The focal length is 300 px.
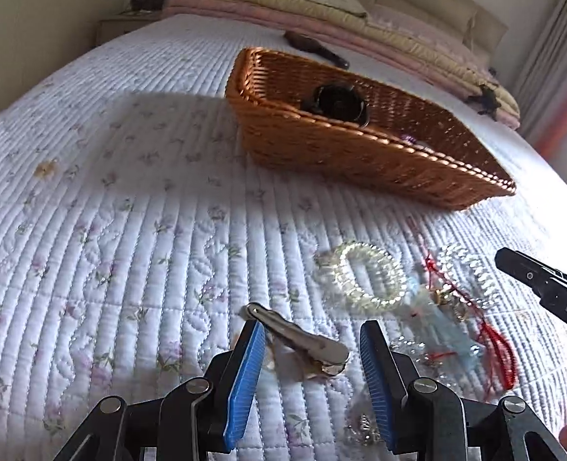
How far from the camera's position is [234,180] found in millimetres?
222

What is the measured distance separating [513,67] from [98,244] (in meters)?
2.65

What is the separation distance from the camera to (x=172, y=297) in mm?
144

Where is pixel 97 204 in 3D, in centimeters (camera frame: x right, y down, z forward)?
(-12.2, -1.8, 17.1)

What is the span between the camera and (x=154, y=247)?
16.2 centimetres

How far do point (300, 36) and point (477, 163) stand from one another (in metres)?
0.69

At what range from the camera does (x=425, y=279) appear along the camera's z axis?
0.661ft

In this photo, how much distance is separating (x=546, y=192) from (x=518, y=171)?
120 mm

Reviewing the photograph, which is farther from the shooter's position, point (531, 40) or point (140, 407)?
point (531, 40)

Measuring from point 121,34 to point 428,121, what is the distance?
1636 mm

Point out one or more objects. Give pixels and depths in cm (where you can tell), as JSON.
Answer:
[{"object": "clear coil tie", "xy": [373, 276]}, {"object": "red cord", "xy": [493, 345]}, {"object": "metal hair clip", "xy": [297, 340], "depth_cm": 14.0}]

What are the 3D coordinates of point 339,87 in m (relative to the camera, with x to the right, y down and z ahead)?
(0.051, -0.140, 0.269)

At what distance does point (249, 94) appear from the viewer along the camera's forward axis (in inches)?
7.43

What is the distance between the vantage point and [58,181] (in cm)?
17.5

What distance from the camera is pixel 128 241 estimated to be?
16.0 cm

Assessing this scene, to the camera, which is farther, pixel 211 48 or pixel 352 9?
pixel 352 9

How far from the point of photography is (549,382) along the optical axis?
153mm

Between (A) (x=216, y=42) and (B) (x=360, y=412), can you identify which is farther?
(A) (x=216, y=42)
